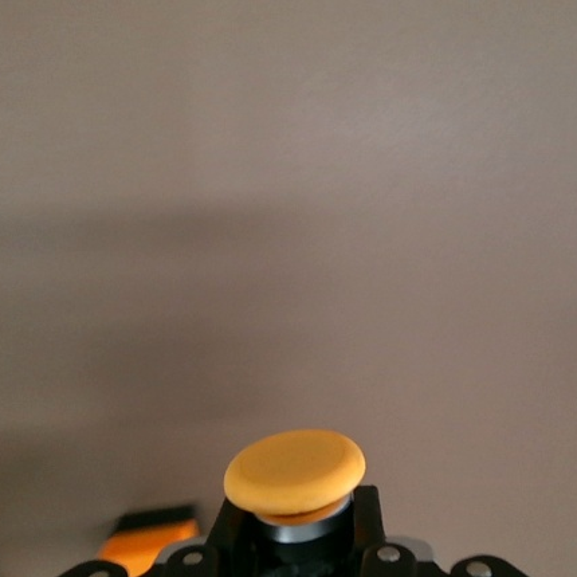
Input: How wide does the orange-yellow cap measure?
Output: Looks like 3.7 cm.
